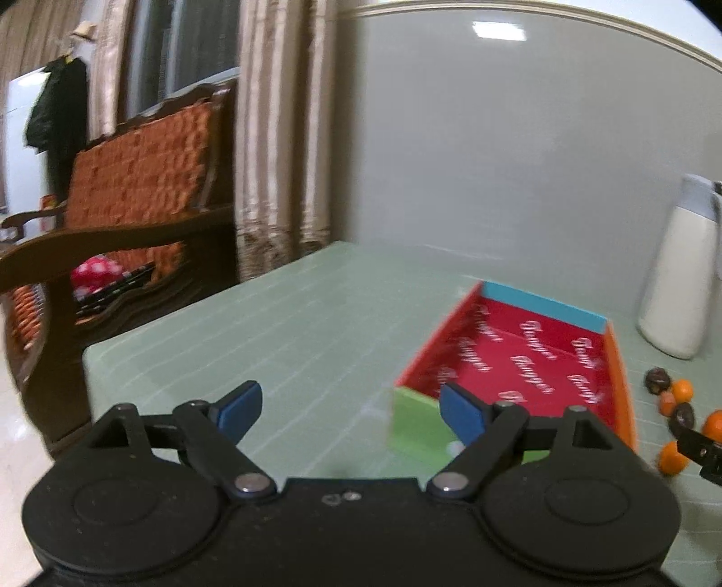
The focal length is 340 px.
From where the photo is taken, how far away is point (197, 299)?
71.7 centimetres

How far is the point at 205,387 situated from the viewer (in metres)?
0.258

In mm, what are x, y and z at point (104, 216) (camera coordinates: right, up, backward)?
(-968, 341, -1004)

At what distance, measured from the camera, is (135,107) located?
1.266 meters

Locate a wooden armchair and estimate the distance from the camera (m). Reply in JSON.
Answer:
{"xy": [135, 190], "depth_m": 0.850}

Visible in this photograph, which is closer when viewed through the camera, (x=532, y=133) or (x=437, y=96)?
(x=532, y=133)

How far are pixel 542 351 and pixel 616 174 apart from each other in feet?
1.190

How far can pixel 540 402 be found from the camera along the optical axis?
0.844ft

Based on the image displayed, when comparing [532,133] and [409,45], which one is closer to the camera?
[532,133]

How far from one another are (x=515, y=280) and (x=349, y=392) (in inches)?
17.36

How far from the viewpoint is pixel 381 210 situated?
2.206 ft

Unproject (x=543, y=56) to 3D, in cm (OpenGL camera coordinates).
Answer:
(33.1, 43.1, -39.5)

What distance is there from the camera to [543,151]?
18.37 inches

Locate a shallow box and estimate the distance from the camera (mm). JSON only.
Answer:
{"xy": [541, 307], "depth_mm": 337}

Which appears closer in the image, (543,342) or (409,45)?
(543,342)

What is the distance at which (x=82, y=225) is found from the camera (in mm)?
1176

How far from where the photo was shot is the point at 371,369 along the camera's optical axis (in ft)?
0.995

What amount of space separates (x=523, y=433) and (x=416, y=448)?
128 mm

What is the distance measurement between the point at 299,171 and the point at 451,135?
0.305m
